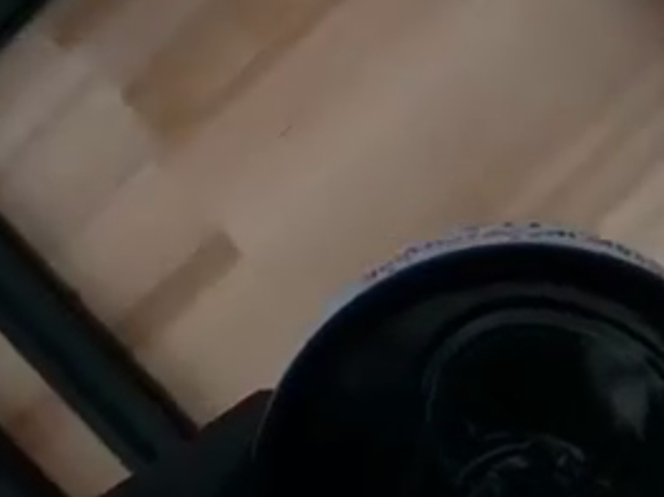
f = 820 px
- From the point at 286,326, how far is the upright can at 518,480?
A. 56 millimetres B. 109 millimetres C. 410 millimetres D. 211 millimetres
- D. 211 millimetres
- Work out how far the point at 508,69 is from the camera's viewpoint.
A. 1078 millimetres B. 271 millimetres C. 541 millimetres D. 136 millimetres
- B. 271 millimetres
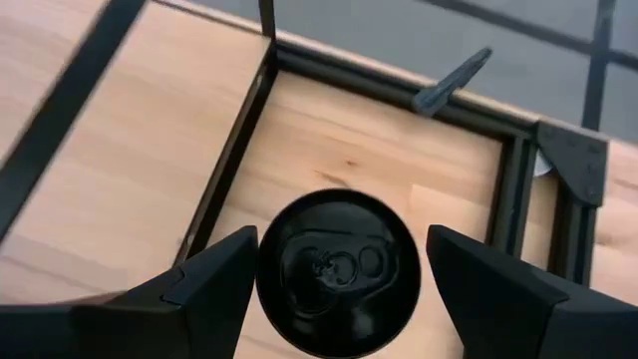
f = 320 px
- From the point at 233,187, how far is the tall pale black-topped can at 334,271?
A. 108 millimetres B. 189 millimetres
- B. 189 millimetres
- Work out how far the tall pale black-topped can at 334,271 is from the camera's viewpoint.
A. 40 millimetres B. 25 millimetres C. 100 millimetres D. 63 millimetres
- C. 100 millimetres
